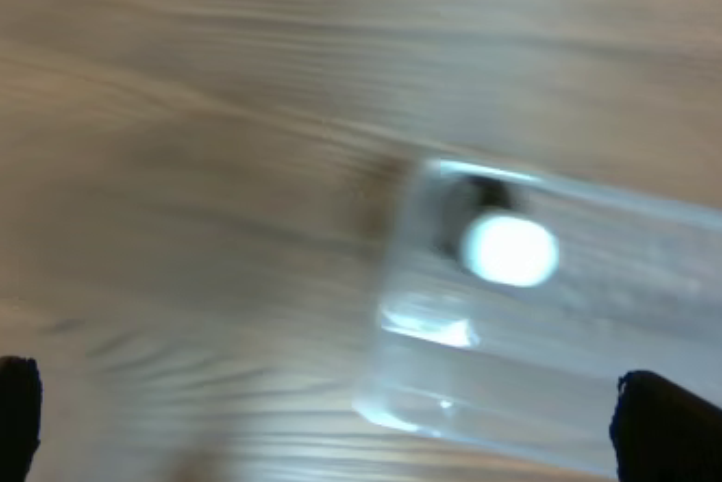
Checking the white cap @ column 510, row 245 against the container @ column 567, row 282, the one with less depth is the white cap.
For the white cap @ column 510, row 245, the width is 3.9 cm.
